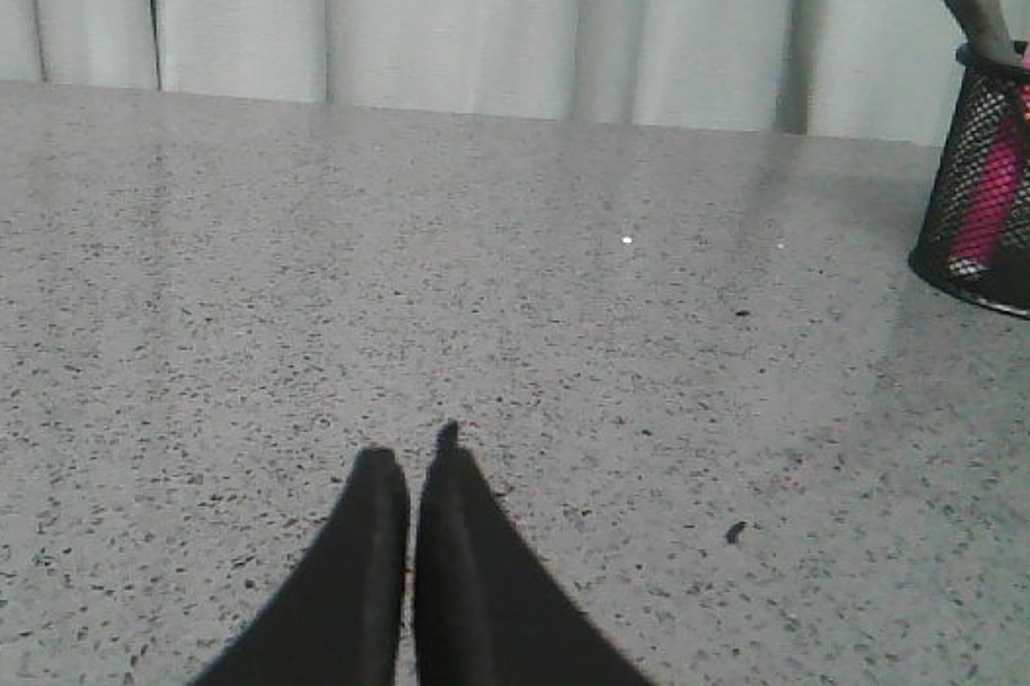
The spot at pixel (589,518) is 0 cm above the table.
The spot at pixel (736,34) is 6 cm above the table.
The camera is 16 cm above the table.
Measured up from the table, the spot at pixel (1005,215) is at 4 cm.
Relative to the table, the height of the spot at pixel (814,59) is 5 cm.
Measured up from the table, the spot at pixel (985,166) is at 6 cm.
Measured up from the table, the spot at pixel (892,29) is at 7 cm.
